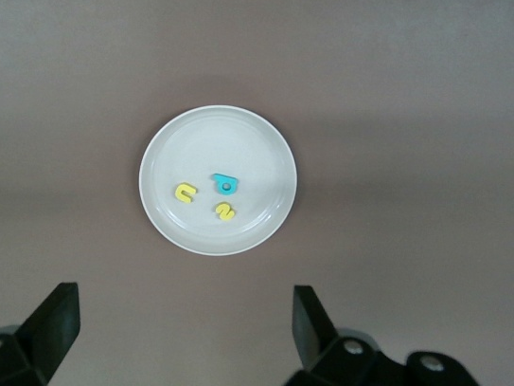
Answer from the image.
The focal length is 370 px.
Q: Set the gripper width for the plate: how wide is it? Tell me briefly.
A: About 197mm.
